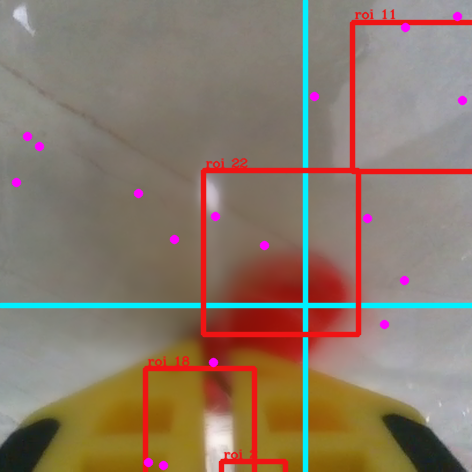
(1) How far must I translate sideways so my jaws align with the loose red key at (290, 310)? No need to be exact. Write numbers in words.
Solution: right fourteen millimetres
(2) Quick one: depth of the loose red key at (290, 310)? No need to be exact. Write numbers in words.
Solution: ninety millimetres
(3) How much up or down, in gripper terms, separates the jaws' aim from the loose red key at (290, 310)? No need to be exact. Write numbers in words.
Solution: up twelve millimetres
